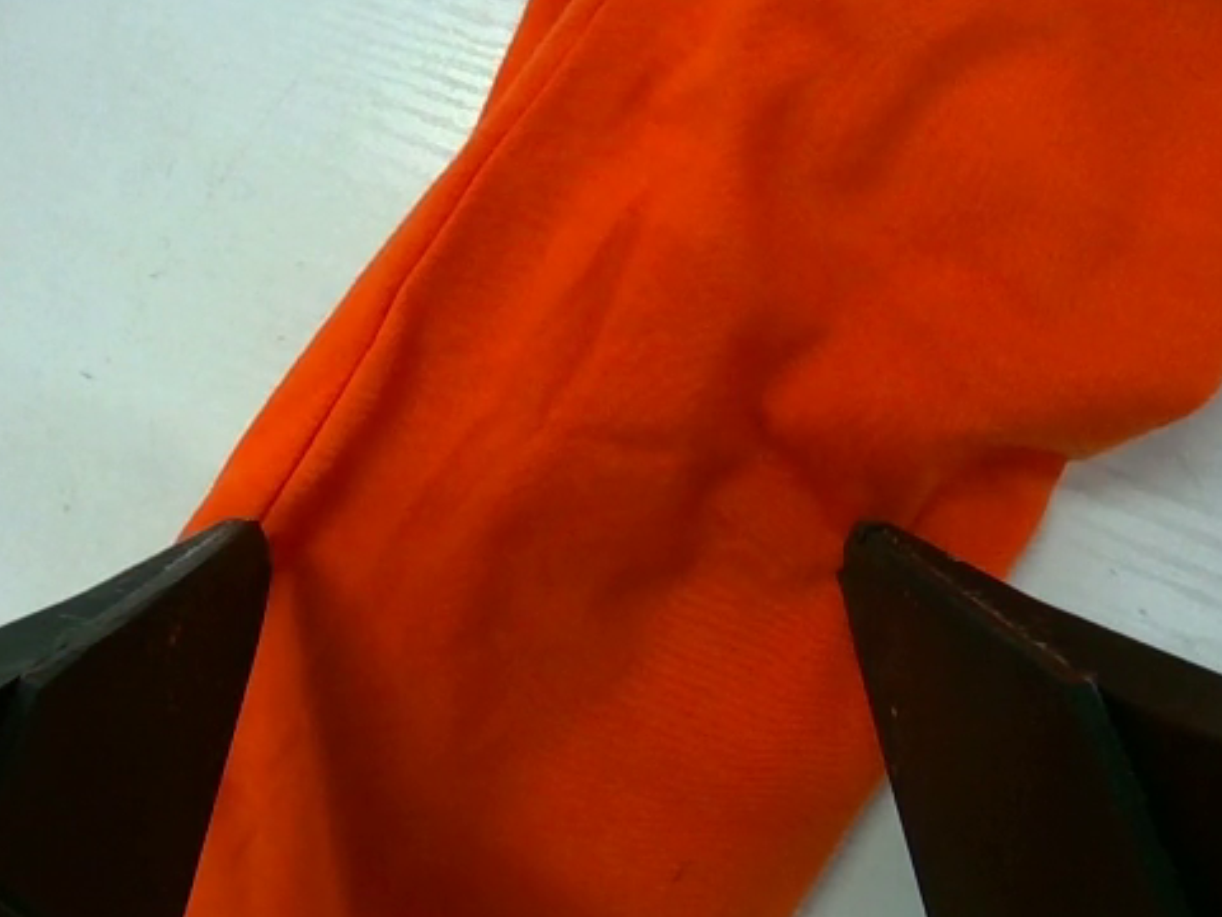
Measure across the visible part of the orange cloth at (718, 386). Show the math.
Actual size ≈ 10.3 cm
Edges: (417, 207), (1011, 560)
Apparent size = sqrt((1011 - 417)^2 + (560 - 207)^2) = 691 px
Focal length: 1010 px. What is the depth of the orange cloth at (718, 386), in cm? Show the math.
Depth = focal length * actual size / apparent size = 1010 * 10.3 / 691 = 15.1 cm
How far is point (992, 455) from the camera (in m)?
0.14
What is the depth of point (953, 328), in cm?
14.1
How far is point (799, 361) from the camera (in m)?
0.14
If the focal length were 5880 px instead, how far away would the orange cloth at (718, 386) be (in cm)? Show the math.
Depth = focal length * actual size / apparent size = 5880 * 10.3 / 691 = 87.6 cm
